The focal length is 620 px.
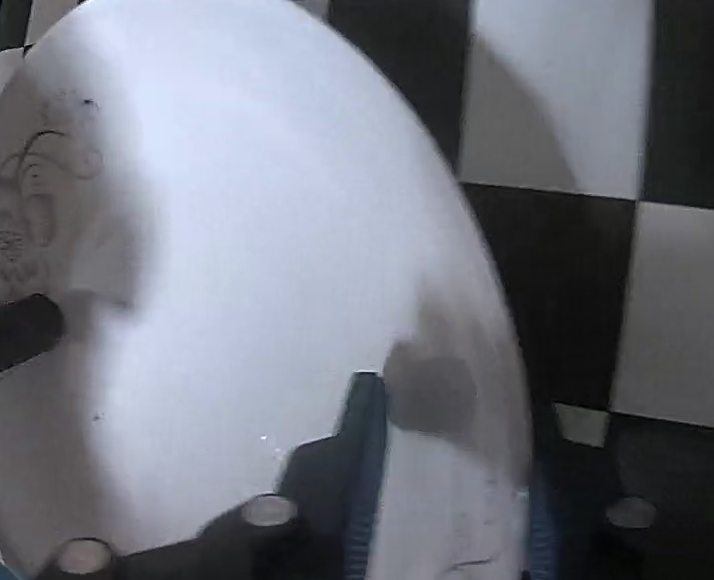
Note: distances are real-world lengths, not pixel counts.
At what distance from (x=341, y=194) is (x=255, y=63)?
3.6cm

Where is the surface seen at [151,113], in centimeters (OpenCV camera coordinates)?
(-6.0, -4.8, 16.6)

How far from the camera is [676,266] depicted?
0.11 metres

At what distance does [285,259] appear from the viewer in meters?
0.15

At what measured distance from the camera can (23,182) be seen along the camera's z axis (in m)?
0.19

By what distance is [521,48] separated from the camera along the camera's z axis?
12.1cm

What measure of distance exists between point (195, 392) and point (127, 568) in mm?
101

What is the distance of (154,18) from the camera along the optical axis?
14.2cm

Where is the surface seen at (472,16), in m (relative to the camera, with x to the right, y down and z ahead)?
(0.024, -0.060, 0.125)

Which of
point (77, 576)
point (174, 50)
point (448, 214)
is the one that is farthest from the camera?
point (174, 50)

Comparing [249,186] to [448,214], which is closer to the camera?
[448,214]

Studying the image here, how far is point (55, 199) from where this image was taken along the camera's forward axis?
19.4cm

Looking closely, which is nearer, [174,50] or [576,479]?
[576,479]

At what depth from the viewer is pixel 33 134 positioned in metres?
0.18

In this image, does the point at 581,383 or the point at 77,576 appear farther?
the point at 581,383

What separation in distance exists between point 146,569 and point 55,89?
153mm

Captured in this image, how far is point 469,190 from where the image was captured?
13.1 centimetres

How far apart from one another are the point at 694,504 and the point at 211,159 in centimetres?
14.5

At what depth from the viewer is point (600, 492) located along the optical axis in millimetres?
85

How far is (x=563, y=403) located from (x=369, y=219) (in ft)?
0.19

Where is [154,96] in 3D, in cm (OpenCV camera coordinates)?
(-5.8, -5.2, 16.1)

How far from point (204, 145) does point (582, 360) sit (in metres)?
0.11

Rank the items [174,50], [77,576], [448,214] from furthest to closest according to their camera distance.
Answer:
[174,50], [448,214], [77,576]
